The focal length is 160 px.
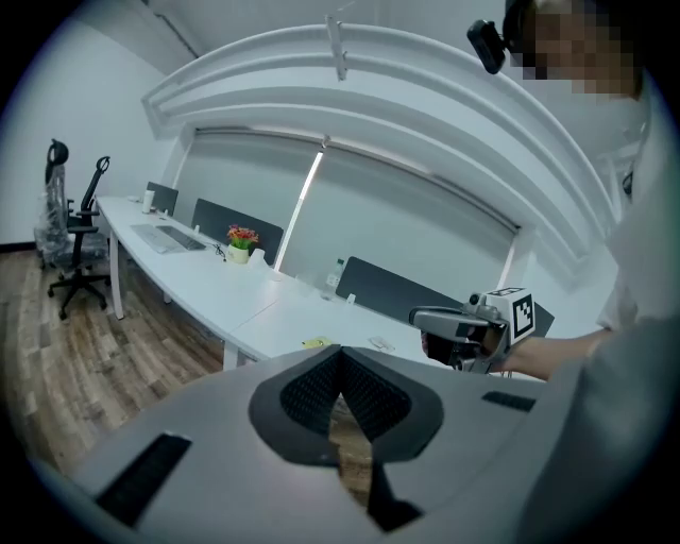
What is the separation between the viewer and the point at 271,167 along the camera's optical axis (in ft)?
3.760

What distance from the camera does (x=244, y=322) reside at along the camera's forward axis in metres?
0.401

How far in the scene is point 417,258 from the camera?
1.089m

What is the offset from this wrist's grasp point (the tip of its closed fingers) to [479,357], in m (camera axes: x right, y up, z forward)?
(0.186, -0.071, 0.054)

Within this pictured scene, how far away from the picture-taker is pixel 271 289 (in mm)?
669

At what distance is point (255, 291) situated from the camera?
591 mm

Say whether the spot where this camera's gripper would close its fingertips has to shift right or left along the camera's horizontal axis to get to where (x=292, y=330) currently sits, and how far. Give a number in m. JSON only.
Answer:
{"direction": "left", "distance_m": 0.153}

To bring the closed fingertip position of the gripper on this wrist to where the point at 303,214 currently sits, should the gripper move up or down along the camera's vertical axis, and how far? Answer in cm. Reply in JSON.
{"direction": "up", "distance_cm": 46.4}

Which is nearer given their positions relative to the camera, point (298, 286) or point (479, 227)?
point (298, 286)

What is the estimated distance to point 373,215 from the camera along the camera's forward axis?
1.096m

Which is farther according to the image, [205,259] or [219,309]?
[205,259]

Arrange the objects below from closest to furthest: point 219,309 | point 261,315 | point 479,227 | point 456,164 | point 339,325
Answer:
1. point 219,309
2. point 261,315
3. point 339,325
4. point 456,164
5. point 479,227

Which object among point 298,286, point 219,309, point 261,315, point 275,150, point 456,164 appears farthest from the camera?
point 275,150

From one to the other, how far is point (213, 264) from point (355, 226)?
2.944ft

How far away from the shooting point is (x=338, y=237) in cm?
114.4

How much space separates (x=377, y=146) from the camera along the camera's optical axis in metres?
0.981

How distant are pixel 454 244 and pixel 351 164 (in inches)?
38.43

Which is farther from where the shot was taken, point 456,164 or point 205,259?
point 456,164

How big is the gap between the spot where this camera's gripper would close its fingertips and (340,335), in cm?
47.1

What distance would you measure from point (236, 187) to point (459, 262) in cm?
195.8

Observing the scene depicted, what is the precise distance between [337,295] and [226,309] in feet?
1.887

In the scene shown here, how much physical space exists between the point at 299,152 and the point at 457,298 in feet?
5.592

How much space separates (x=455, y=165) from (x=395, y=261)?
0.793 m

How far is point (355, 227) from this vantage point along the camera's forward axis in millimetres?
1122

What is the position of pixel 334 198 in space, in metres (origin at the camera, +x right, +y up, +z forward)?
(-0.043, 0.516, 1.117)

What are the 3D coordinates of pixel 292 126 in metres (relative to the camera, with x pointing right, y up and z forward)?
(-0.386, 1.160, 1.031)

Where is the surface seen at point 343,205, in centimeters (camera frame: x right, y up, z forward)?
(2.7, 45.6, 111.4)
